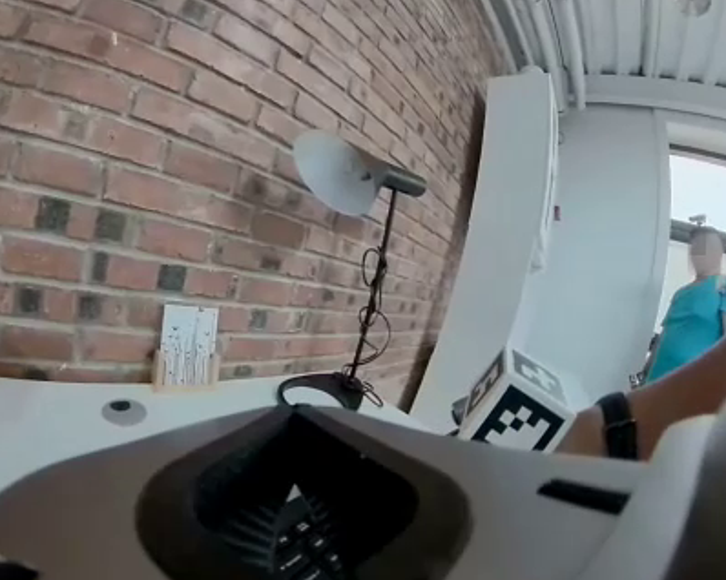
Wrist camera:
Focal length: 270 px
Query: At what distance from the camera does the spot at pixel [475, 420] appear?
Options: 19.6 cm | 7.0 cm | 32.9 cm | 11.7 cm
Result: 19.6 cm
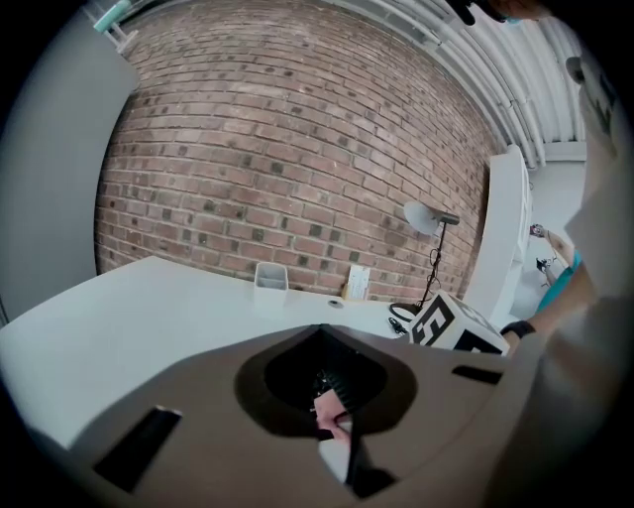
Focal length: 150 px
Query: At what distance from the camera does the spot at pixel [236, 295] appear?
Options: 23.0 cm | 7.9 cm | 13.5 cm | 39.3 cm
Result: 39.3 cm
